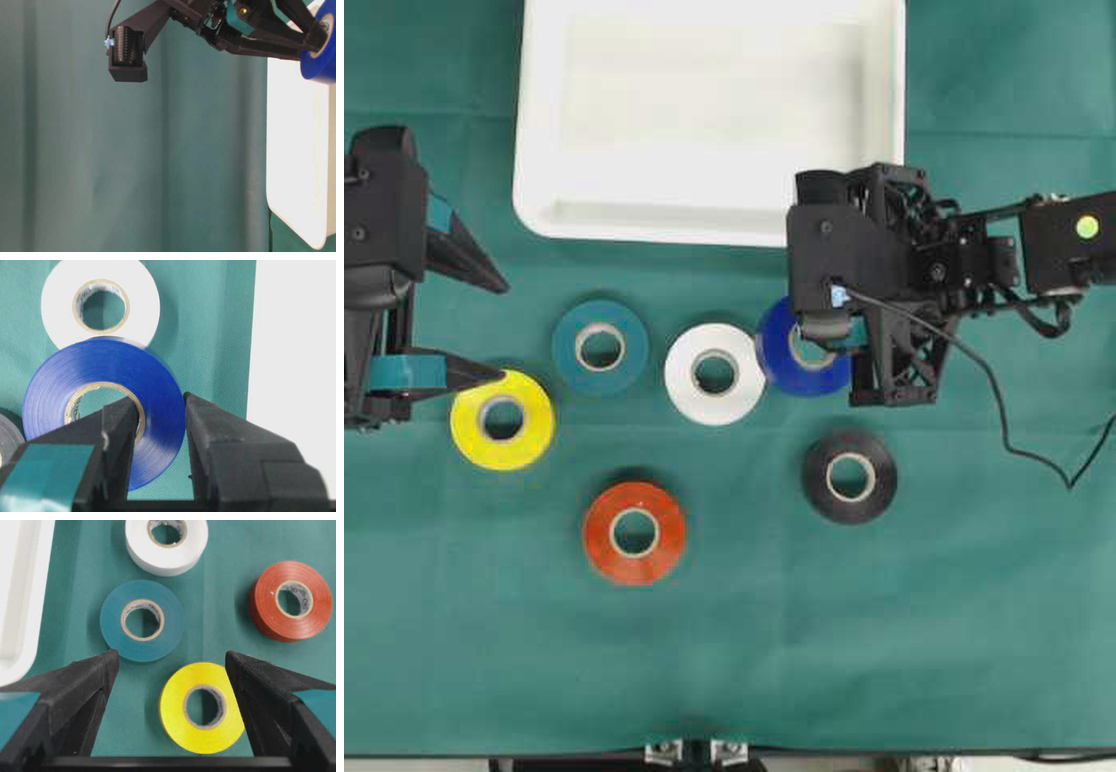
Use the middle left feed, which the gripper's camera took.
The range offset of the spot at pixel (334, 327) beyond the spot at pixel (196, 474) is 12.6 cm.
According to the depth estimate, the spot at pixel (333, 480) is 23.4 cm from the camera.
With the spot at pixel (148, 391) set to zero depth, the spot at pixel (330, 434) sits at 10.0 cm.
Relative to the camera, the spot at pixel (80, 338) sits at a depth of 21.9 cm.
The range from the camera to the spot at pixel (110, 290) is 23.4 cm.
